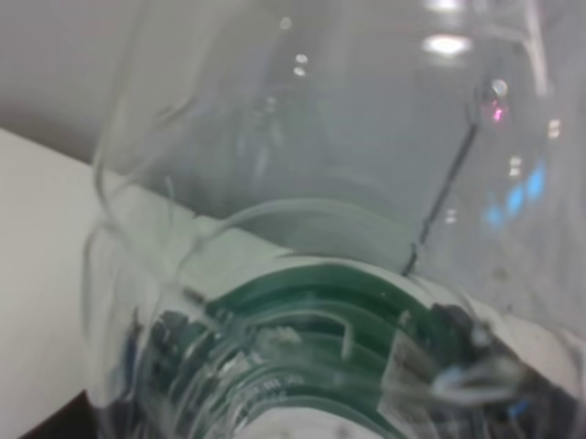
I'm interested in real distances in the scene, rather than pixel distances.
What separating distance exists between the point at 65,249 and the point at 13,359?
0.09 metres

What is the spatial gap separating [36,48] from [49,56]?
0.01m

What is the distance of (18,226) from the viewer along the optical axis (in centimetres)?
35.6

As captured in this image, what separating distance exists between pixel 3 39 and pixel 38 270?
200 millimetres

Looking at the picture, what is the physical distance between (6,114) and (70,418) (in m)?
0.44

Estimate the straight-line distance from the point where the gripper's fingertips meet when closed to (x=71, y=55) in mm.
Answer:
383

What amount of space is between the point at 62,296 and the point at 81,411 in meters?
0.26

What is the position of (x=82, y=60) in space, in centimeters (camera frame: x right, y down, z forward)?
(-16.1, -12.1, 42.8)

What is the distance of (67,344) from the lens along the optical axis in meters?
0.30

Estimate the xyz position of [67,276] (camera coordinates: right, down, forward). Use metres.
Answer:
(-0.136, 0.034, 0.335)

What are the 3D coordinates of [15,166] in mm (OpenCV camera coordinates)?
(-199, -37, 400)

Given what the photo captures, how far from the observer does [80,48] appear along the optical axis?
1.386 feet

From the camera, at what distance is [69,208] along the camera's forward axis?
15.02 inches

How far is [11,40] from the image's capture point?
0.42 metres

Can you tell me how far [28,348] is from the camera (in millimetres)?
290

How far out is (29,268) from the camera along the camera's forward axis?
0.33 metres

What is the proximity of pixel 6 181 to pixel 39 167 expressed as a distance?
2.7 cm

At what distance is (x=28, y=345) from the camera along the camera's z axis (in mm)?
292

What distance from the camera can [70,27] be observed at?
0.41 metres

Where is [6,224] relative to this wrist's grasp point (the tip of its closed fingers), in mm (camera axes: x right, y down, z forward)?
(-184, -27, 235)
